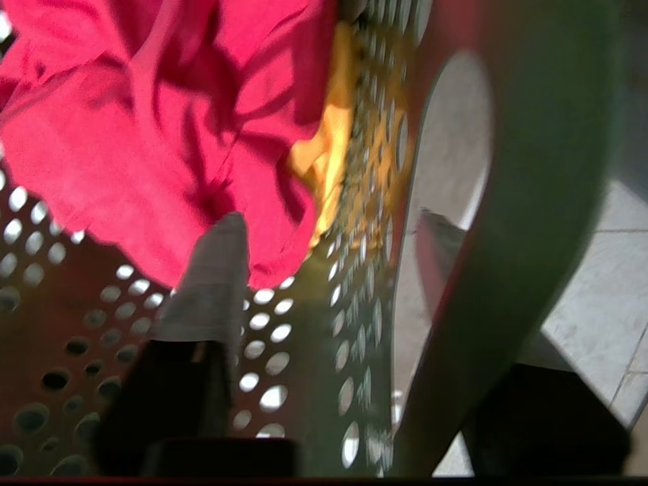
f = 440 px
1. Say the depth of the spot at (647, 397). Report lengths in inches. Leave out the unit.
22.3
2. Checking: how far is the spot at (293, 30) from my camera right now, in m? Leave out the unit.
0.232
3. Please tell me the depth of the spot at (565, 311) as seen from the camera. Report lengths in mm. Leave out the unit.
520
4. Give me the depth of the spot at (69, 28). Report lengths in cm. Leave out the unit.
22.0
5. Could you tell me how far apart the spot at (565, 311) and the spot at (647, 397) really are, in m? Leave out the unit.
0.175
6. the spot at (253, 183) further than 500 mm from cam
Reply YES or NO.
NO
